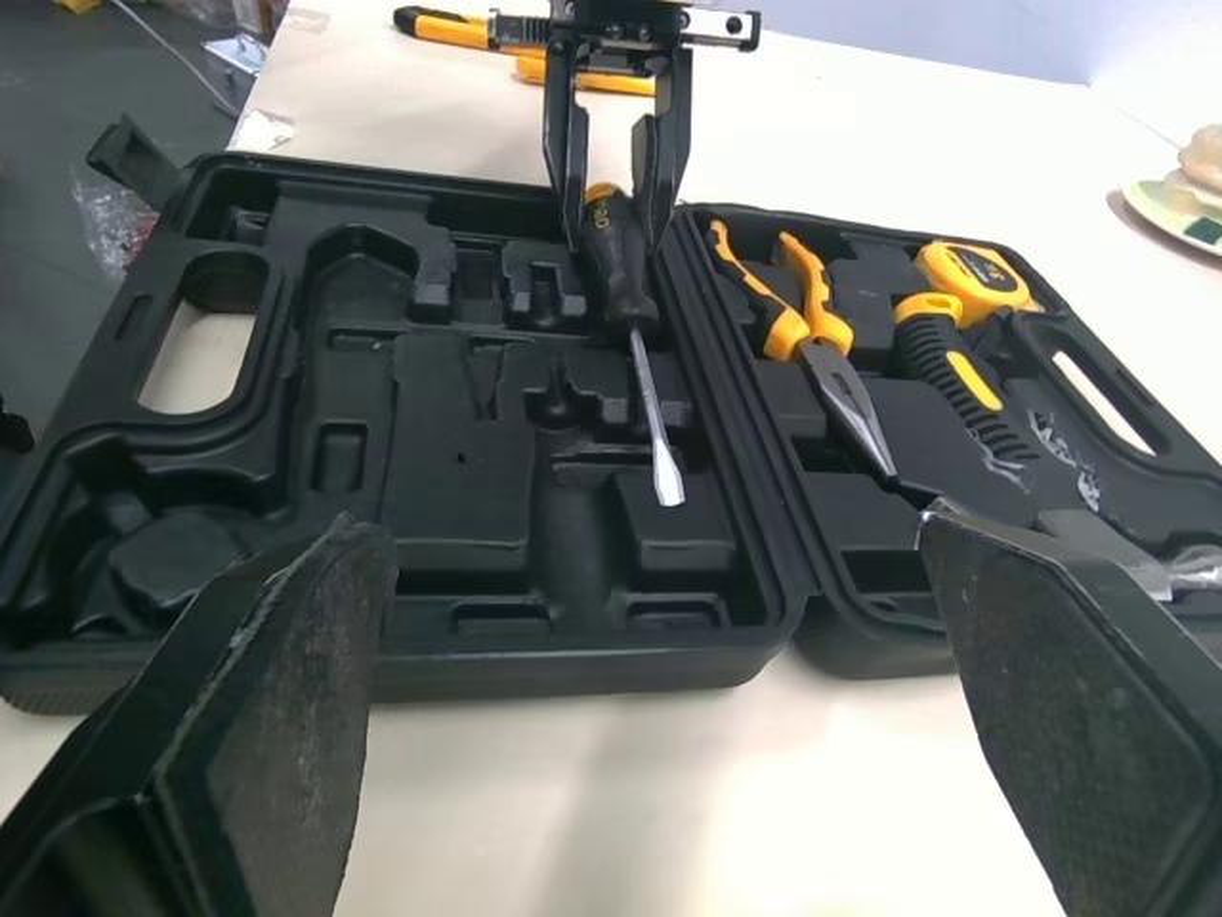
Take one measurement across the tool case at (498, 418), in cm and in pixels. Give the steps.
Real size ≈ 37.6 cm
Edges: (54, 418), (1171, 418)
Size in the image = 1171 − 54 = 1117 px
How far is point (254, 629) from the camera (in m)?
0.065
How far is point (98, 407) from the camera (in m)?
0.195
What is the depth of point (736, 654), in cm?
18.2
